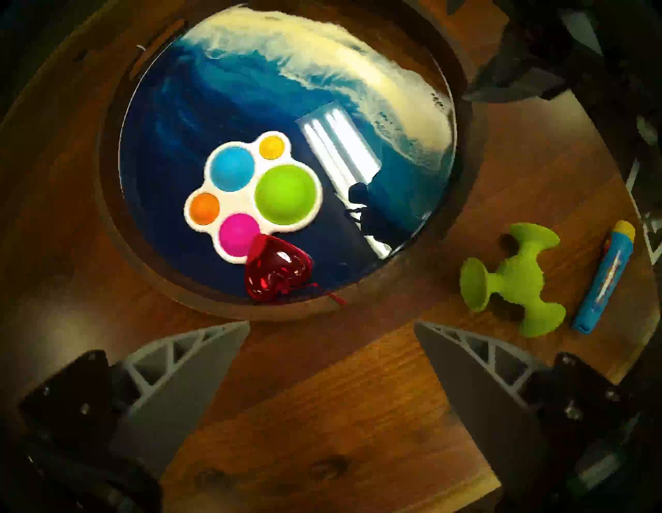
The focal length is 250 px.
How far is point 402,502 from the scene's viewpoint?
0.241 m

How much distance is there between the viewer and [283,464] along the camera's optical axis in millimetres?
249

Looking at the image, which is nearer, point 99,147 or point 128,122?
point 99,147

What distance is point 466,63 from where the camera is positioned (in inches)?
8.79

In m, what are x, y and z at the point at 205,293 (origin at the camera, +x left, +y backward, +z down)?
(0.116, -0.227, 0.034)

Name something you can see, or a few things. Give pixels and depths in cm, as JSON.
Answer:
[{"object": "round dark-wood-rimmed tray", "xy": [165, 234], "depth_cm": 25.5}, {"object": "red translucent faceted heart", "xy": [276, 269], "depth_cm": 22.6}]

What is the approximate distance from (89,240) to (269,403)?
30.4cm

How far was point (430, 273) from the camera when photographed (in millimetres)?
258

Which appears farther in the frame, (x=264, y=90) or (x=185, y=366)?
(x=264, y=90)

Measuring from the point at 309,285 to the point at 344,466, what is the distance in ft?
0.667

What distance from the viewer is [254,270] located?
228 mm

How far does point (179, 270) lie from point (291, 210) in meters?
0.135

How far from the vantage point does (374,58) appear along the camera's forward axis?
26.1cm

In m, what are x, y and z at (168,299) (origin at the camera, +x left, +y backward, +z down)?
(0.180, -0.264, 0.047)

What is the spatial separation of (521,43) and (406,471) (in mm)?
373

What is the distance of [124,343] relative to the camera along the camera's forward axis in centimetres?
26.3

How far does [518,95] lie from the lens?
0.119 m

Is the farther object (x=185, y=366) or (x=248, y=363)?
(x=248, y=363)
